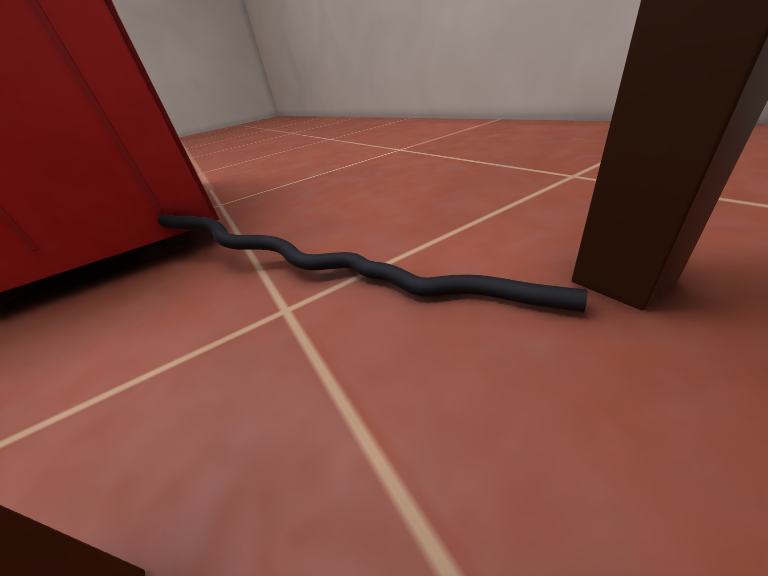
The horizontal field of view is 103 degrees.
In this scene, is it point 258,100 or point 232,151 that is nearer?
point 232,151

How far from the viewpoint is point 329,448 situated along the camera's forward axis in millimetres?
161

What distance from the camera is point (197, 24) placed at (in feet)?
6.620

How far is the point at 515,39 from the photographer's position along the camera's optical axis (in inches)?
28.97

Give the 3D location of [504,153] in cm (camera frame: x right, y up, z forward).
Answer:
(22.6, 25.2, 56.8)

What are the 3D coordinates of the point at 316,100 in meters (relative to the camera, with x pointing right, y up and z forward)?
(-0.400, 1.111, 1.793)

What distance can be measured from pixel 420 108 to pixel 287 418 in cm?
119.4

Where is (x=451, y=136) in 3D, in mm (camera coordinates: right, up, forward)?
(171, 384, 768)

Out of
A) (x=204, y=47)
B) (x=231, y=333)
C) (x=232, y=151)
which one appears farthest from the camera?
(x=204, y=47)

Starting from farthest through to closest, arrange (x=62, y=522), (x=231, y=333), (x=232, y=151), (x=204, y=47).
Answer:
(x=204, y=47)
(x=232, y=151)
(x=231, y=333)
(x=62, y=522)

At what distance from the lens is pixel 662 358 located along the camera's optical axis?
17.4 centimetres

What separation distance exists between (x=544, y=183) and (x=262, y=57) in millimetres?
2663

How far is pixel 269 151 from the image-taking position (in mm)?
1024

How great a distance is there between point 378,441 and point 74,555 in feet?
0.385

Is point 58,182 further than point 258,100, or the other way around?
point 258,100

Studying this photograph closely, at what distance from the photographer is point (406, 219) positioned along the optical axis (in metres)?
0.389

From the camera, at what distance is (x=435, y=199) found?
16.94 inches

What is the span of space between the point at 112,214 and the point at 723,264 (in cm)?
57.9

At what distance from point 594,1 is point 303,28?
150.3 cm

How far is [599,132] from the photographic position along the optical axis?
586 millimetres

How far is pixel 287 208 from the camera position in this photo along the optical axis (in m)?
0.499

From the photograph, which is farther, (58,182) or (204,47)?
(204,47)

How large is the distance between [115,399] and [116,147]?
0.880 ft
